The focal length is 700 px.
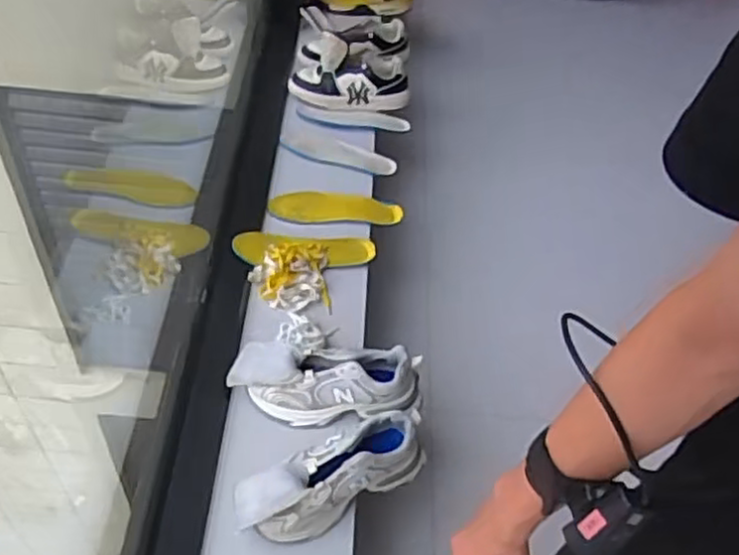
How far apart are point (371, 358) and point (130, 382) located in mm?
395

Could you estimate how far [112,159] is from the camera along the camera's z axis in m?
1.419

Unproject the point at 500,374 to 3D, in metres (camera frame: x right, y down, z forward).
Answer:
(0.303, 0.227, 1.675)

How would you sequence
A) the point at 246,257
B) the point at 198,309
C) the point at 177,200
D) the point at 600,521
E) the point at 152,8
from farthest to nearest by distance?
the point at 152,8
the point at 177,200
the point at 246,257
the point at 198,309
the point at 600,521

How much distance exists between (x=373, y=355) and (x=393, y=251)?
526 millimetres

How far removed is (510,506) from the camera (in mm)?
603

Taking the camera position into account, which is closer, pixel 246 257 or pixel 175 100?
pixel 246 257

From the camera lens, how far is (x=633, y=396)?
18.96 inches

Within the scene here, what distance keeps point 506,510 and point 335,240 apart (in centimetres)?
83.7

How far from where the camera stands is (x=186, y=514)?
3.392ft

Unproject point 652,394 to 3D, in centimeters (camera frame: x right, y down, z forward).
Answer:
(18.3, 7.6, 47.3)

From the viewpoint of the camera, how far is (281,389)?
1.114 m

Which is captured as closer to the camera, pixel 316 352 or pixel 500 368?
pixel 316 352

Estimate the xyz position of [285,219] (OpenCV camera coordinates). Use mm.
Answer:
(-170, -115, 1395)

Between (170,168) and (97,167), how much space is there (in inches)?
5.73

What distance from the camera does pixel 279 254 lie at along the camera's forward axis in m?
1.283

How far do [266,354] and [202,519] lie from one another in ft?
0.873

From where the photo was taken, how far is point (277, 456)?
3.657 feet

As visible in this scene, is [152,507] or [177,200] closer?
[152,507]

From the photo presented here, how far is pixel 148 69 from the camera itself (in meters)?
1.561

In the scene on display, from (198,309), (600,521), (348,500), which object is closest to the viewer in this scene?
(600,521)

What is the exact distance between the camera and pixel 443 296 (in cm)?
167.2

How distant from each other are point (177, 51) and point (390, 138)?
533 millimetres
